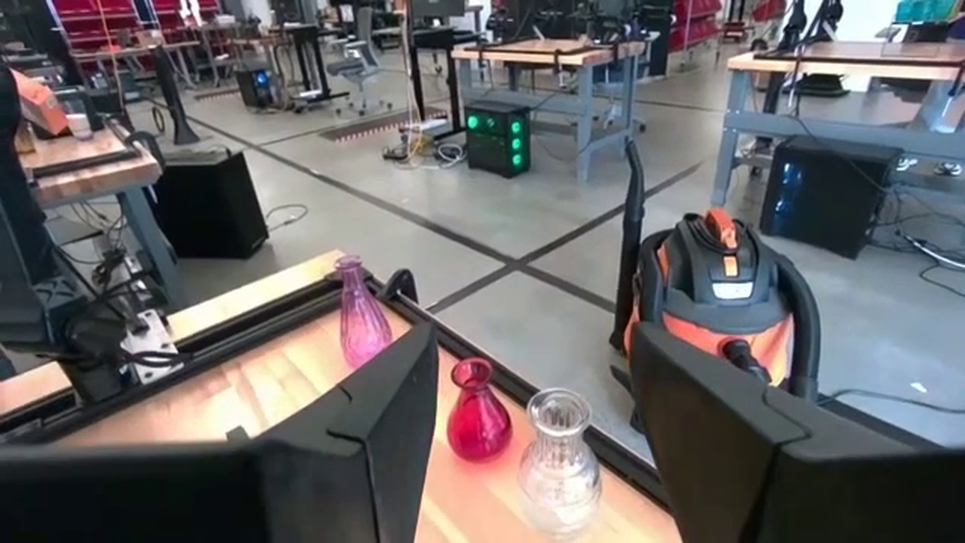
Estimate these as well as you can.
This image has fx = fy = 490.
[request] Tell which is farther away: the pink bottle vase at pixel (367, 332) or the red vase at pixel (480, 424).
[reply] the pink bottle vase
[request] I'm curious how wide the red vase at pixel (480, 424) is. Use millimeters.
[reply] about 54 mm
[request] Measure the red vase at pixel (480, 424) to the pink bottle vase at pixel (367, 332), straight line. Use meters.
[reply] about 0.22 m
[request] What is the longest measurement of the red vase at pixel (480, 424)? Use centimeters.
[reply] about 10 cm
